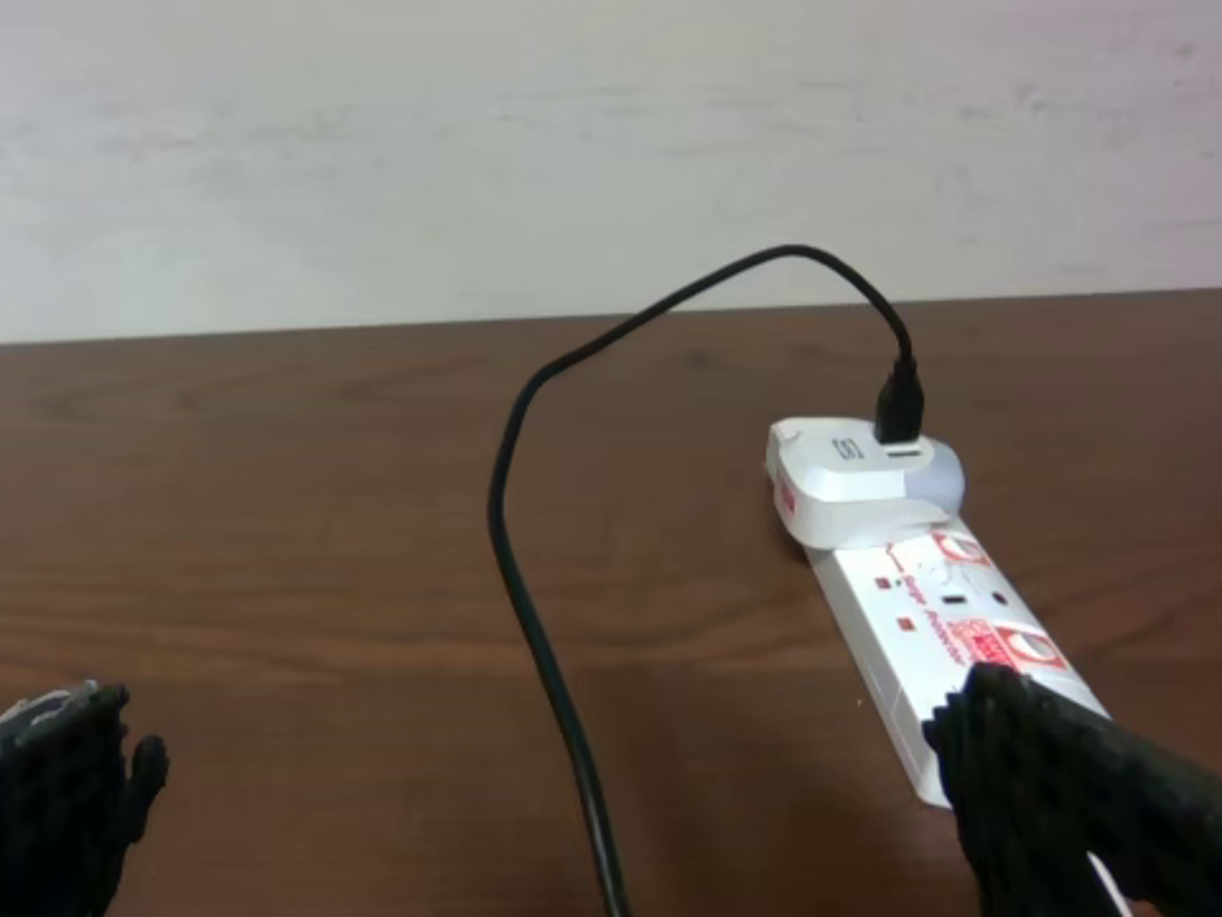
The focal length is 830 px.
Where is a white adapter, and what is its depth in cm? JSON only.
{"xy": [864, 492], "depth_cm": 32.4}
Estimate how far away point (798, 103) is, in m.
0.55
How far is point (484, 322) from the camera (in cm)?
62.0
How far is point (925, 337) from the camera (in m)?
0.55
